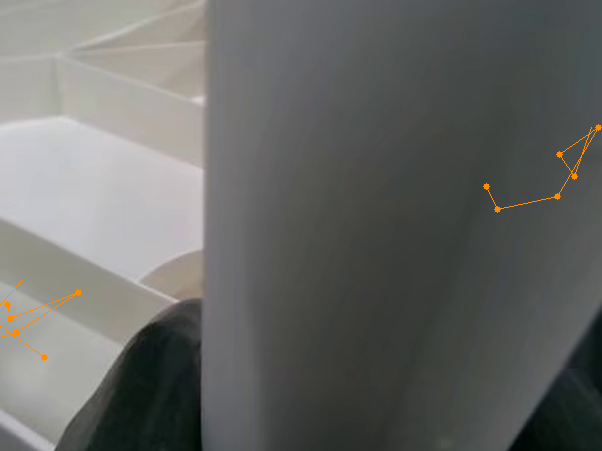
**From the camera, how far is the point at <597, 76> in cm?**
around 5cm

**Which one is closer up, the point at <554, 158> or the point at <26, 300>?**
the point at <554, 158>

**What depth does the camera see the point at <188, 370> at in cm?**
around 6cm

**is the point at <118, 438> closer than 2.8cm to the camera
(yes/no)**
no

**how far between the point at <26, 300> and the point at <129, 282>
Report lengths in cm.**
around 5cm

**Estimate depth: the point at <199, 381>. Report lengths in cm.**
around 6cm

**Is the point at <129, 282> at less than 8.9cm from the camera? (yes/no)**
no

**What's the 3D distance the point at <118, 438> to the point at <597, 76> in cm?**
around 6cm

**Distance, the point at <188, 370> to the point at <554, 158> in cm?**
around 5cm

